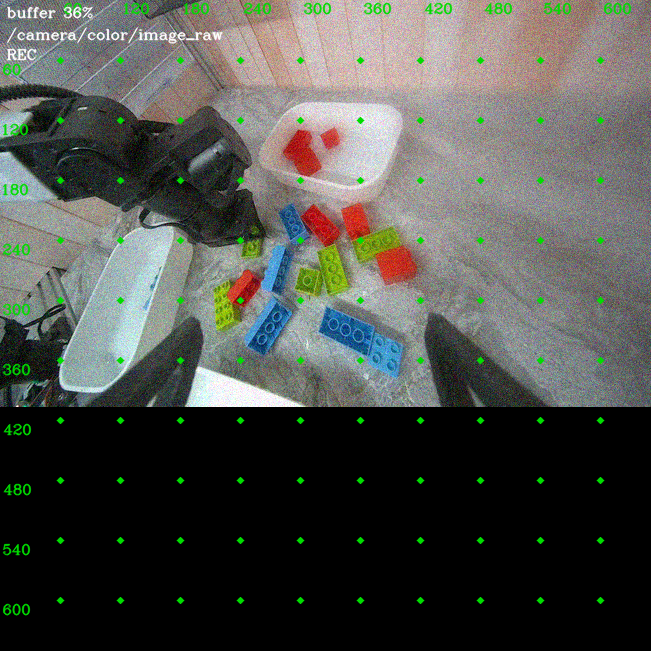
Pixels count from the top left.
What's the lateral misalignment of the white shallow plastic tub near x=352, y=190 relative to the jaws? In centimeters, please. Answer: About 6.3cm to the right.
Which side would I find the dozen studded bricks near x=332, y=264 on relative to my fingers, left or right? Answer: Right, that's it.
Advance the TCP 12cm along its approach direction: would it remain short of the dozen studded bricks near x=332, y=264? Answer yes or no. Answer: Yes
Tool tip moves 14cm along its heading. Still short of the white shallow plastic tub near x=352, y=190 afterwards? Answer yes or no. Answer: Yes
